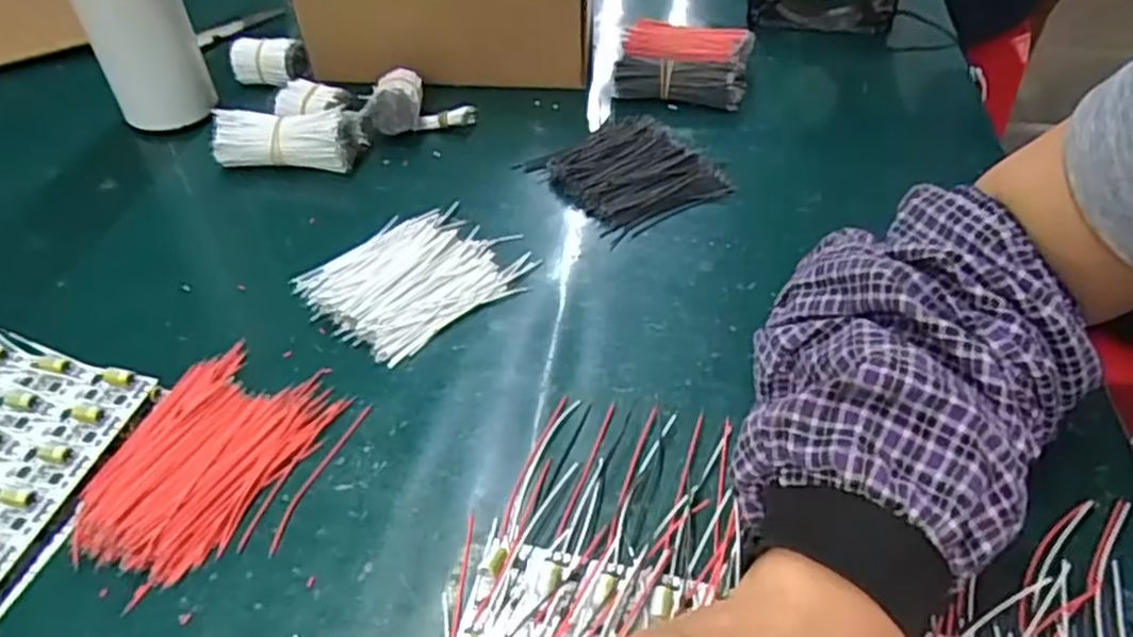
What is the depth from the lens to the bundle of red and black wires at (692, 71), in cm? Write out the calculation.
Edge pixels: (616, 61), (746, 75)
Physical span parallel to the image plane ≈ 10.0 cm
Apparent span = sqrt((746 - 616)^2 + (75 - 61)^2) = 131 px
Focal length ≈ 750 px
Distance from the camera = focal length * physical span / apparent span = 750 * 10.0 / 131 = 57.3 cm
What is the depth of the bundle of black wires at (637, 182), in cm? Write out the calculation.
Edge pixels: (515, 167), (733, 191)
Physical span parallel to the image plane ≈ 14.6 cm
Apparent span = sqrt((733 - 515)^2 + (191 - 167)^2) = 219 px
Distance from the camera = focal length * physical span / apparent span = 750 * 14.6 / 219 = 50.0 cm
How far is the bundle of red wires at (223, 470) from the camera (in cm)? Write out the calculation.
Edge pixels: (322, 388), (125, 609)
Physical span parallel to the image plane ≈ 13.5 cm
Apparent span = sqrt((322 - 125)^2 + (609 - 388)^2) = 296 px
Distance from the camera = focal length * physical span / apparent span = 750 * 13.5 / 296 = 34.2 cm
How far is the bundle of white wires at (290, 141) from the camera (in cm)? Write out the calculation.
Edge pixels: (212, 134), (369, 143)
Physical span parallel to the image plane ≈ 10.7 cm
Apparent span = sqrt((369 - 212)^2 + (143 - 134)^2) = 157 px
Distance from the camera = focal length * physical span / apparent span = 750 * 10.7 / 157 = 51.1 cm
